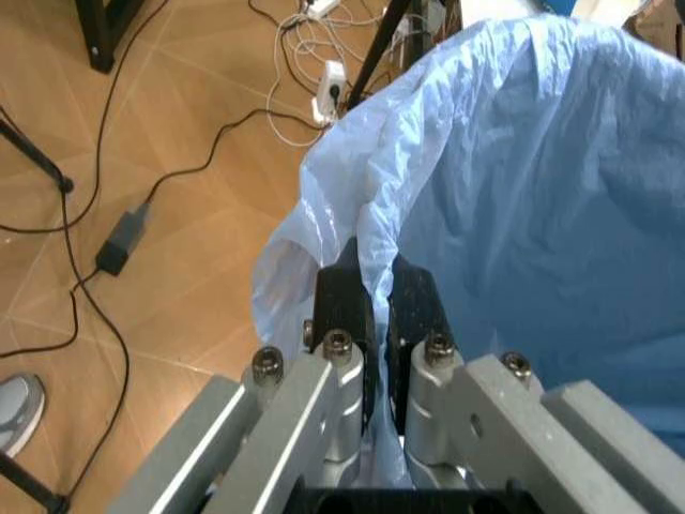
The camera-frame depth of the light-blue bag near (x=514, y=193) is 180 mm.
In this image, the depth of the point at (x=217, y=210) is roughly 1028 mm.
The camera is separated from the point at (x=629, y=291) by 182 mm.
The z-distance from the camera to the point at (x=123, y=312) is 839 mm.
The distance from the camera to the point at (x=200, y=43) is 1273 mm.
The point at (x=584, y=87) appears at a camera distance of 147 mm.
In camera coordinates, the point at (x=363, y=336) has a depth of 91 mm.
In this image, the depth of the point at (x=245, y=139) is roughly 1165 mm.
